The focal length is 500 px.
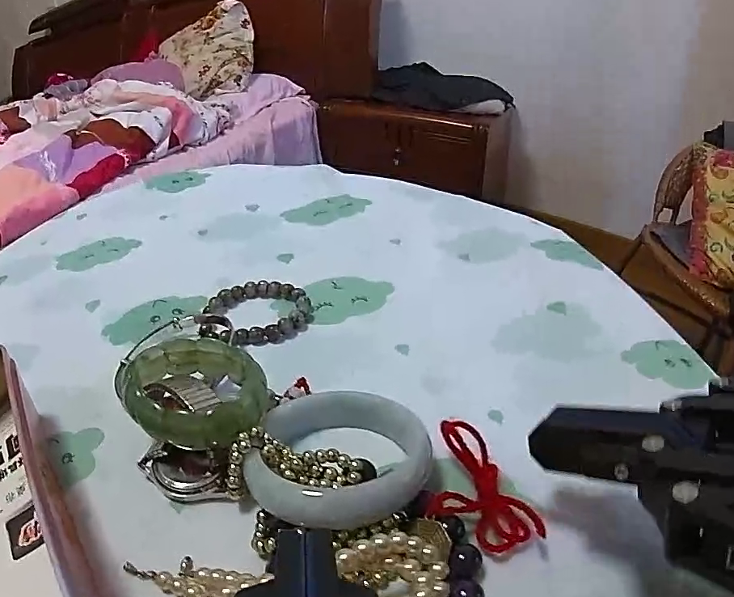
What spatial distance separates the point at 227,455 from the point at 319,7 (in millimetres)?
1643

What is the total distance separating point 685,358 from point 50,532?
31.3 centimetres

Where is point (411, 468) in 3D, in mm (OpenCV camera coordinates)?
(17, 59, 168)

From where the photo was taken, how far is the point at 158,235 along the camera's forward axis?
37.1cm

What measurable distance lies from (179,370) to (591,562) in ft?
0.617

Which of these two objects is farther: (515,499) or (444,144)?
(444,144)

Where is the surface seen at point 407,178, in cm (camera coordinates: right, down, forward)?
(12.7, -37.1, 149.9)

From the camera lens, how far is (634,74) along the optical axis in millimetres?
1380

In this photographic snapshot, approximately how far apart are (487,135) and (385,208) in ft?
3.489

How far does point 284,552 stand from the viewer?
0.327ft

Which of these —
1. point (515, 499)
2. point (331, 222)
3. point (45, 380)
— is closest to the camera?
point (515, 499)

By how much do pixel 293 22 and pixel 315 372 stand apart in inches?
63.24

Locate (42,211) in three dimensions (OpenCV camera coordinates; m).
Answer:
(-0.611, -0.204, 0.812)

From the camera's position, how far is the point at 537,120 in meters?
1.598

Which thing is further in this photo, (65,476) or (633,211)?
(633,211)

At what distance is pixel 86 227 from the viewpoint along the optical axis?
0.388m

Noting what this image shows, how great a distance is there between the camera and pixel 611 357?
247 millimetres

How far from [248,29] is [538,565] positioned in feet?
5.811

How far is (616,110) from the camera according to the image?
147.0 cm

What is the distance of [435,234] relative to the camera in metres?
0.363

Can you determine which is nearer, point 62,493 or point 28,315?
point 62,493

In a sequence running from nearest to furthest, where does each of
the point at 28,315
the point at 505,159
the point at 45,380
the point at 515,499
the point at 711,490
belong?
the point at 711,490, the point at 515,499, the point at 45,380, the point at 28,315, the point at 505,159

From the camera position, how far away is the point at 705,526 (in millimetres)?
85
